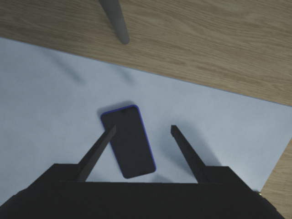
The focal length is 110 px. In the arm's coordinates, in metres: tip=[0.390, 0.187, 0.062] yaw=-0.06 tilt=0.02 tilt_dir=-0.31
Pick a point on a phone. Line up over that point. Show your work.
Phone: pixel (130, 141)
Where the gripper would land: (143, 116)
Offset right in the image: about -0.024 m
Offset up in the image: about -0.049 m
Image right, in the arm's axes = (cos(yaw), sin(yaw)) = (cos(-0.06), sin(-0.06)) = (0.998, -0.060)
Image up, in the arm's axes = (-sin(yaw), cos(yaw)) = (0.060, 0.998)
Move = offset right * image right + offset up * image up = -0.024 * (0.998, -0.060) + (-0.049) * (0.060, 0.998) = (-0.027, -0.047) m
Target = tip + move = (0.390, 0.187) + (-0.027, -0.047) = (0.363, 0.140) m
Length of the move = sqrt((-0.027)^2 + (-0.047)^2) = 0.054 m
Lined up to begin with (within 0.02 m)? 0.054 >= 0.02, so no
